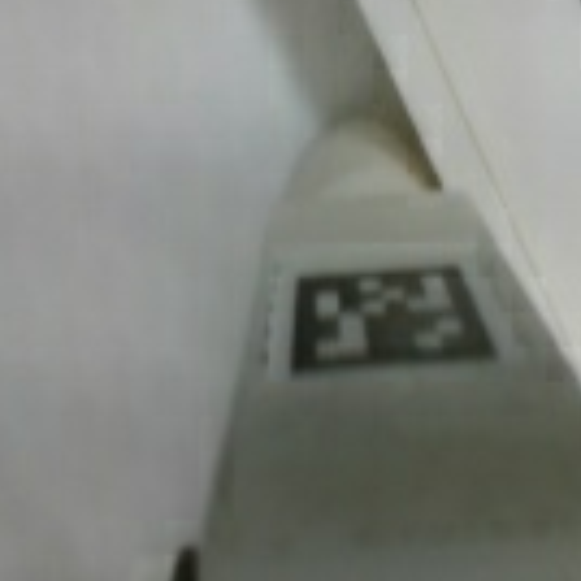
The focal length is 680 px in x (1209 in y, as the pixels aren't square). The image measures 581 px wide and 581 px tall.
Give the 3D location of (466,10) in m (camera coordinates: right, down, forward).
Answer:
(0.028, -0.025, 0.106)

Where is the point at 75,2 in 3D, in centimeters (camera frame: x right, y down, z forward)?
(-4.1, -3.1, 13.3)

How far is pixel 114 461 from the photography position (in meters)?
0.151

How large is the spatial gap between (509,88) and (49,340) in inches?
3.78

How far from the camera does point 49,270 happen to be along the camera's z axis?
143mm

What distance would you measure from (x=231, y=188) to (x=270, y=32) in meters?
0.019

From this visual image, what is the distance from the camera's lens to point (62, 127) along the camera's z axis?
13.8 cm

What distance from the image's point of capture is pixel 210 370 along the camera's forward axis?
146 millimetres

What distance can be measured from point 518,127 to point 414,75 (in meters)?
0.018

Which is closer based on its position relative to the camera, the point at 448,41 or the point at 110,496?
the point at 448,41

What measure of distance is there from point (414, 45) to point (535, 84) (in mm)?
20

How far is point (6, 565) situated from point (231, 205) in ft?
0.221

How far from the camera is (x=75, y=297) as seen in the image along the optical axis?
0.144 m

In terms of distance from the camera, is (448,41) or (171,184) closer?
(448,41)

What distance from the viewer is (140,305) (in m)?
0.144

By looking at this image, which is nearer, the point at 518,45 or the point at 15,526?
the point at 518,45

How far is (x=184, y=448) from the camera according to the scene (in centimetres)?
15.0

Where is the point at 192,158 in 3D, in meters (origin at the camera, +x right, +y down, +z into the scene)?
(-0.019, -0.015, 0.138)

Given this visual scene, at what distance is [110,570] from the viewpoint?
0.156m

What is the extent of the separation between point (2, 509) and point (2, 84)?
0.052 metres

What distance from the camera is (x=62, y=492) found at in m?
0.152
